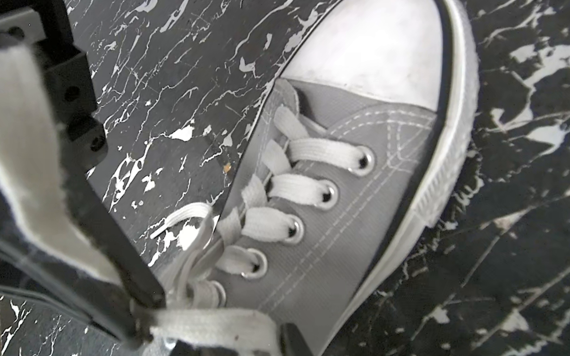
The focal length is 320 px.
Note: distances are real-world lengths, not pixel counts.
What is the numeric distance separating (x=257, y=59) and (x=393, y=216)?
13.7 centimetres

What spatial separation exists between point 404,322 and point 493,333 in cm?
2.8

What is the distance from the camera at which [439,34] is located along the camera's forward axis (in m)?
0.12

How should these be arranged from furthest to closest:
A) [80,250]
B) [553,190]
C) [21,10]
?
1. [553,190]
2. [21,10]
3. [80,250]

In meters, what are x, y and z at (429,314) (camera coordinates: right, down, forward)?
(0.054, 0.048, 0.133)

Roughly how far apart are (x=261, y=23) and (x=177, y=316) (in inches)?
7.38

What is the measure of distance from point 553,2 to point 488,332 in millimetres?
125

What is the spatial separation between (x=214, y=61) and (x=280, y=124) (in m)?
0.12

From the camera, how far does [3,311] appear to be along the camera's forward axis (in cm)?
26.0

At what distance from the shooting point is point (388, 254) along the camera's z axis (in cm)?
11.6

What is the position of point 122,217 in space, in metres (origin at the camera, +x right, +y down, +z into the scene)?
(-0.122, 0.027, 0.224)

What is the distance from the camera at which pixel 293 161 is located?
0.402 ft

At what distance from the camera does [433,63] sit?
11.5 centimetres

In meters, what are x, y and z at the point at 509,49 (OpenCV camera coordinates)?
(0.093, -0.051, 0.145)

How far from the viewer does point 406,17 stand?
12.1 centimetres

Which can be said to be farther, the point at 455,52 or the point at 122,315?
the point at 455,52

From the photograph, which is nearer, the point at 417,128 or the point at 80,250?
the point at 80,250

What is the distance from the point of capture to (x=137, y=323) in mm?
72

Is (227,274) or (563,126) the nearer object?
(227,274)

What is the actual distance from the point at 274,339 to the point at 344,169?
56mm

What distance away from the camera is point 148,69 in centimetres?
25.8

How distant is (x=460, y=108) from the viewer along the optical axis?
115mm

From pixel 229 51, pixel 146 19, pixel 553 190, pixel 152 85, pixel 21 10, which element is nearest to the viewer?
pixel 21 10
